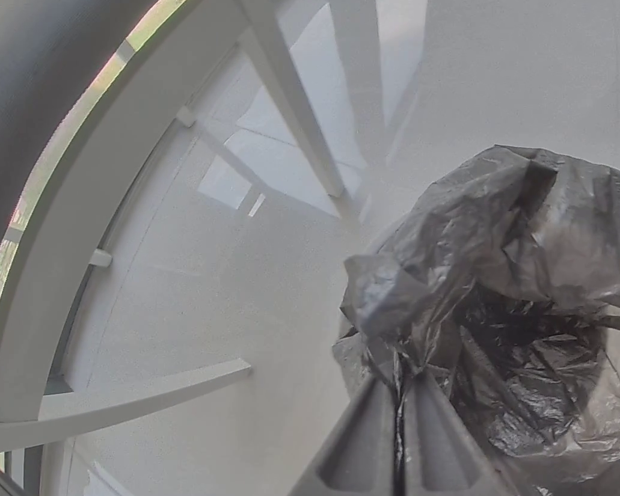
**Question:** How far apart are pixel (417, 61) and pixel (465, 103) in real space, point to point? Give it in centimetres.
**Answer:** They're about 14.2 cm apart.

**Question:** How far apart are pixel (468, 22) and pixel (281, 10) in real space, point to point? Give it in centimetres.
**Answer:** They're about 47.0 cm apart.

**Question:** How far apart are pixel (161, 456) and pixel (520, 113) in real space, point to point? Give it in centimetres.
**Answer:** They're about 93.4 cm apart.

**Question:** So is pixel (520, 113) further from the camera than 70 cm, would you say?
**Answer:** No

**Question:** Please report the distance between the lens and pixel (468, 22). Give it in centimetres.
**Answer:** Estimated at 52.9 cm.

